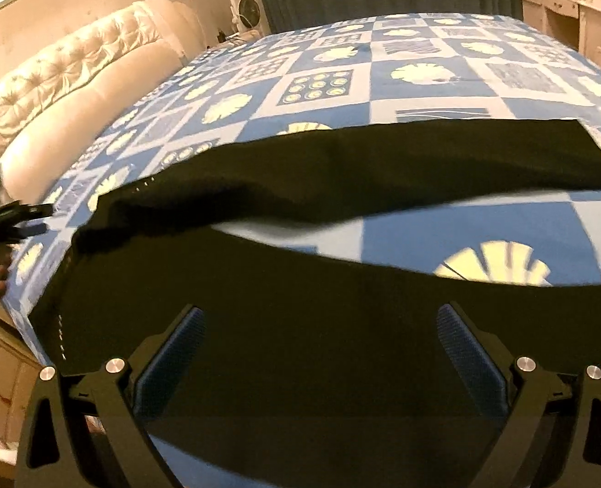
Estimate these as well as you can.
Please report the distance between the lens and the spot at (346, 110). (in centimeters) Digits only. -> 41.4
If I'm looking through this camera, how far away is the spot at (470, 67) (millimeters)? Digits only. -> 423
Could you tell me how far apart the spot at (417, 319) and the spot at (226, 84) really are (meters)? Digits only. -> 0.847
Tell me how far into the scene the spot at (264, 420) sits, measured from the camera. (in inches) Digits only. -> 6.5
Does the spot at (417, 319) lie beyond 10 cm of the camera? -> Yep.
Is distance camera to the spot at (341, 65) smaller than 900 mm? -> Yep.
